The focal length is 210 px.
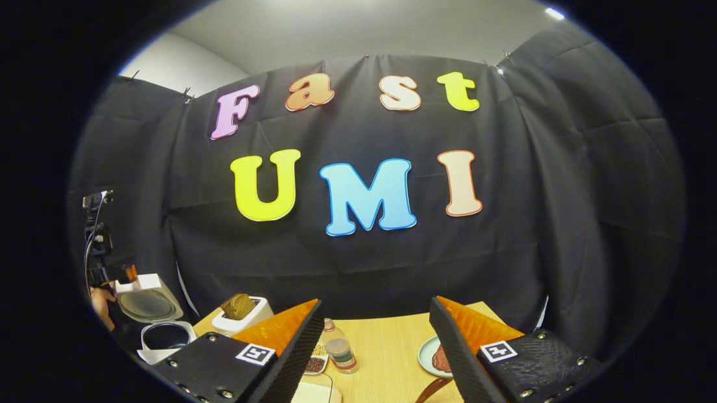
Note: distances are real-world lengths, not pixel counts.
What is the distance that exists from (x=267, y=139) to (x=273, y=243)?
1.590 ft

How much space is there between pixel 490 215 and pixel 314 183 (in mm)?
704

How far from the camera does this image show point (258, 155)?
2.586 ft

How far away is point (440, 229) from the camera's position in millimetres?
718

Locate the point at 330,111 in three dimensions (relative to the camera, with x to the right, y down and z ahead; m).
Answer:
(-0.122, -0.427, 0.797)

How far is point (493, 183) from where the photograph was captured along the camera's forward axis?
0.72 metres

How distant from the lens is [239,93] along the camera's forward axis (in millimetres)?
764

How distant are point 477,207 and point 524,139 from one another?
49.3 centimetres

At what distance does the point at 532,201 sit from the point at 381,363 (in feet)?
3.00

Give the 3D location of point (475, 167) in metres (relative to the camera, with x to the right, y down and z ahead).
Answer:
(0.467, -0.163, 0.740)

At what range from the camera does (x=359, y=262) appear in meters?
0.73

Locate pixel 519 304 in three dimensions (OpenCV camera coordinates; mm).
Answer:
(727, 526, 616)

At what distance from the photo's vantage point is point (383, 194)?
747 mm

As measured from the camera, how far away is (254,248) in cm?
74.8

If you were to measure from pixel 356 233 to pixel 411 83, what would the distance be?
804 millimetres

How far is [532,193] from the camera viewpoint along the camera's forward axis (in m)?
0.69

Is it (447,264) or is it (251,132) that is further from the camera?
(251,132)

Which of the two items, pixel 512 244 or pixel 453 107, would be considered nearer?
pixel 512 244

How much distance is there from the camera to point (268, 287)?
0.73 m

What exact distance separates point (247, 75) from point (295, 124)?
0.49 m
